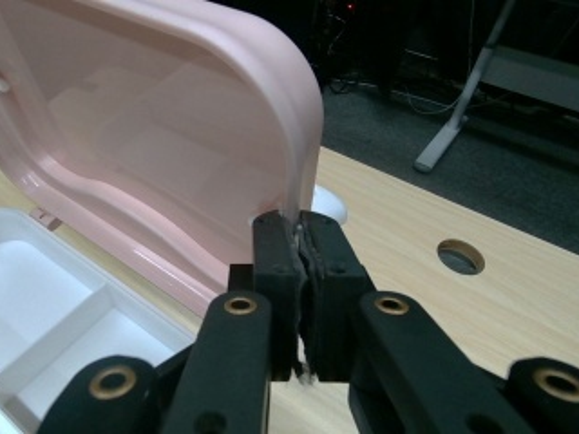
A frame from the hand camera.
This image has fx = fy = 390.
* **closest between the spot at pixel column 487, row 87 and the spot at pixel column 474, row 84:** spot at pixel column 474, row 84
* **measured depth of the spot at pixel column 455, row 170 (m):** 1.64
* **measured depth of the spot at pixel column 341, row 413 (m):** 0.31
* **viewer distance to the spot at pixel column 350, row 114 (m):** 1.86
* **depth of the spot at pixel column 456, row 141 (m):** 1.79
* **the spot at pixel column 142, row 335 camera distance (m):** 0.22
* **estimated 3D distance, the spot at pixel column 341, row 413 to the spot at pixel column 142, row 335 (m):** 0.17
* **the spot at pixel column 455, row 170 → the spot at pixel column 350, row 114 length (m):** 0.53
